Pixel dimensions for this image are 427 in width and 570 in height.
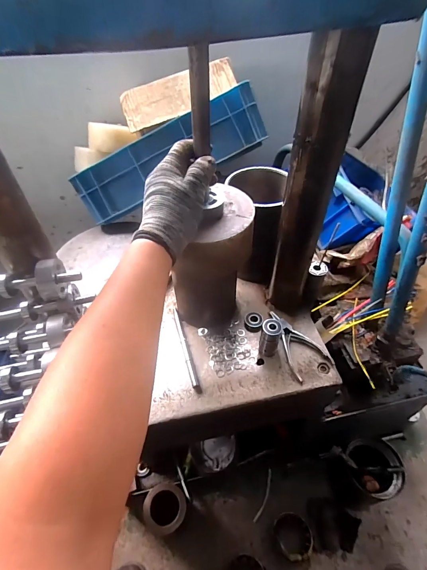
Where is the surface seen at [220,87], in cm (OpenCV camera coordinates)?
(1.6, -41.9, 66.7)

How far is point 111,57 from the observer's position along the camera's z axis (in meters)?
0.744

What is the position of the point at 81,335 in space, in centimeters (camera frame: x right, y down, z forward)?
(-10.9, 4.2, 25.8)

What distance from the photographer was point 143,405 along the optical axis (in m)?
0.267

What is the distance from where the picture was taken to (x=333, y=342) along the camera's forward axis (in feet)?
2.149

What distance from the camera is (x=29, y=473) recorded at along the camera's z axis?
18.2 cm

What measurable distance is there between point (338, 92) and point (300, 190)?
11.7cm

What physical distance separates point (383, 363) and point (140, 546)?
0.675 metres

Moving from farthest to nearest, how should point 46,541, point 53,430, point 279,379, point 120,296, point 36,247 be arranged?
point 279,379
point 36,247
point 120,296
point 53,430
point 46,541

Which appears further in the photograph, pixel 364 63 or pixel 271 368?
pixel 271 368

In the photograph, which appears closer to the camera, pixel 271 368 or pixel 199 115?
pixel 199 115

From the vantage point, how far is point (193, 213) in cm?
35.6

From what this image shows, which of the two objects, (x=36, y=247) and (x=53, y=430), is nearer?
(x=53, y=430)

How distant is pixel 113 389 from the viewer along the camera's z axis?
0.760 feet

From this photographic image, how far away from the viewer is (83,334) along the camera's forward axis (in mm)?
259

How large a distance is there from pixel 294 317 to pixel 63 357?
451 mm

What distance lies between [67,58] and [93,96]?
0.289 ft

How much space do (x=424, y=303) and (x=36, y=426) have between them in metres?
1.158

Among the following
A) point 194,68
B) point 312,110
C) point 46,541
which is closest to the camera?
point 46,541

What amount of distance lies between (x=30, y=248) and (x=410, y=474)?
0.977 metres

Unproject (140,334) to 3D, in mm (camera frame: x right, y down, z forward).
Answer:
(-66, 44, 283)

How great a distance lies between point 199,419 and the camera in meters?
0.792

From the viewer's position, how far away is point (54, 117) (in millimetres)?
793
